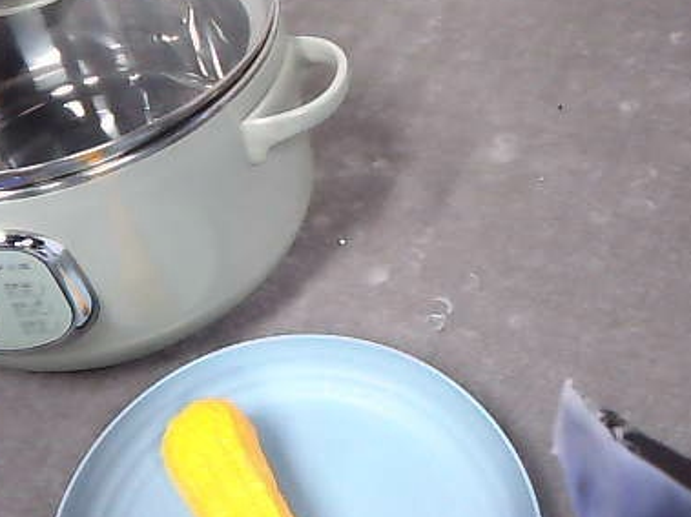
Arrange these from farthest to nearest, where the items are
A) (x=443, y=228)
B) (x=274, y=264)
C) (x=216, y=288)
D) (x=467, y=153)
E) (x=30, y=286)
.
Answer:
1. (x=467, y=153)
2. (x=443, y=228)
3. (x=274, y=264)
4. (x=216, y=288)
5. (x=30, y=286)

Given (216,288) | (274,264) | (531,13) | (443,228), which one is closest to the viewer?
(216,288)

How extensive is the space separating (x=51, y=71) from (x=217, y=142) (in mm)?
192

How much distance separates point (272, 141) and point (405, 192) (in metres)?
0.15

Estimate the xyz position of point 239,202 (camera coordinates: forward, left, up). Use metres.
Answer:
(0.379, 0.049, 0.026)

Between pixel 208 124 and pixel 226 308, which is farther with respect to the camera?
pixel 226 308

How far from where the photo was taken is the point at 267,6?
39.8 cm

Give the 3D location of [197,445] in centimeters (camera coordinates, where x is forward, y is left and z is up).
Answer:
(35.1, 6.4, -8.1)

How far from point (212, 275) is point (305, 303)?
73mm

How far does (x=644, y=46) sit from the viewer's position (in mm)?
572

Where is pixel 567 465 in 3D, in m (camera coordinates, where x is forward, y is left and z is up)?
(0.133, -0.035, -0.033)

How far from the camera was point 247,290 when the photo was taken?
0.42m

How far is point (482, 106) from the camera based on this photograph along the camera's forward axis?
547 mm

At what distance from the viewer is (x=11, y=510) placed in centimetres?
37.2

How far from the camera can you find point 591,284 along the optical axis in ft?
1.43

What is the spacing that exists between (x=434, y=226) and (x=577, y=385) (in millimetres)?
125

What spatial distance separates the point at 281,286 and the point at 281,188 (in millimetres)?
72

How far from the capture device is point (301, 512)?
0.36 metres

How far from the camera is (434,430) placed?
0.38 metres

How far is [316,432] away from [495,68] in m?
0.31

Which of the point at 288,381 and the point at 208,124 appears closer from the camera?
the point at 208,124

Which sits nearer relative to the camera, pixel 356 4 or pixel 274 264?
pixel 274 264

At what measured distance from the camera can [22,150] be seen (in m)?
0.48
